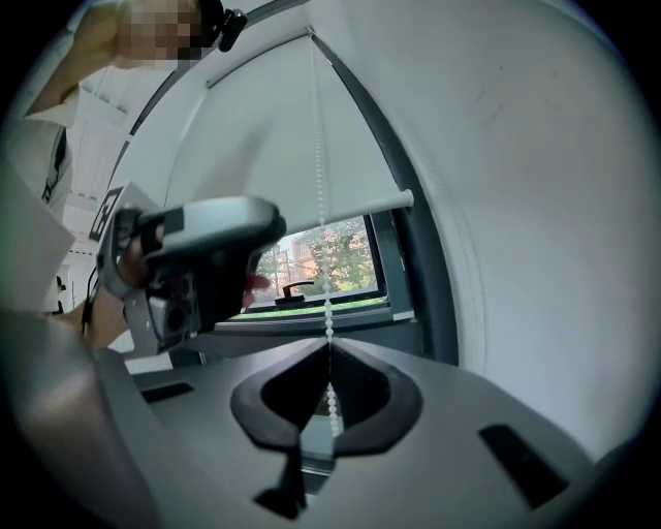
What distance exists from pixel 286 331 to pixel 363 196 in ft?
0.85

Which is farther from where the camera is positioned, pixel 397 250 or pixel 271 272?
pixel 271 272

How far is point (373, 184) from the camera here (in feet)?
0.69

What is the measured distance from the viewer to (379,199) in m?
0.20

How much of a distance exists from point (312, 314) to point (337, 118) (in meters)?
0.39

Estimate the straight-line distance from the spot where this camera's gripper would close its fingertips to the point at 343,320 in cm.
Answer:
14.5

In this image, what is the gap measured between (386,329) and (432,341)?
0.249ft

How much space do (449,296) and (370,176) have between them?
7.97 inches

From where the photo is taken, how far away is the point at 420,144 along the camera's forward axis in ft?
0.51

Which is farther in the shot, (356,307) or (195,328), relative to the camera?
(356,307)

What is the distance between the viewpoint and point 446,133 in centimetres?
11.0

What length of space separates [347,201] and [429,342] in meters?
0.24

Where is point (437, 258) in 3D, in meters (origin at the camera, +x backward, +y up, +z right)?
(-0.183, 0.004, 0.141)

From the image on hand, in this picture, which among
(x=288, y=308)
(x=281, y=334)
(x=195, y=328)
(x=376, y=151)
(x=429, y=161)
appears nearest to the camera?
(x=195, y=328)

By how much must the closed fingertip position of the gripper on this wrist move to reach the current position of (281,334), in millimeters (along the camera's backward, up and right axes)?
(-169, -86, -86)

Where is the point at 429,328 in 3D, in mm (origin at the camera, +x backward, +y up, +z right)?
(-188, -93, 139)

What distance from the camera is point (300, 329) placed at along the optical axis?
259 mm

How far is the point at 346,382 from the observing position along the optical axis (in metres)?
0.08

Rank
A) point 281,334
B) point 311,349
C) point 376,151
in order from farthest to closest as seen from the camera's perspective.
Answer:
point 281,334 → point 376,151 → point 311,349

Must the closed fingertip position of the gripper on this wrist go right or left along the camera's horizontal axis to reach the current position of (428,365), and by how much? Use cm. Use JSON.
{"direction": "right", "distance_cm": 5.4}

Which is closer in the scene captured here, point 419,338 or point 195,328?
point 195,328

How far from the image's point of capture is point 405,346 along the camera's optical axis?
227 mm

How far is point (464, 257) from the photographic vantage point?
13.9 centimetres

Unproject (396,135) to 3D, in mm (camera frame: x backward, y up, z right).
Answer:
(-213, 216, 113)

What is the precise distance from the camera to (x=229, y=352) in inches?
12.34

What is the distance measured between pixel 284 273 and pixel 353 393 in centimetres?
49.9

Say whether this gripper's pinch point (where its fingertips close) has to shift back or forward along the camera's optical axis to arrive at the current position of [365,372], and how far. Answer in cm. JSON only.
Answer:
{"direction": "back", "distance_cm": 3.8}
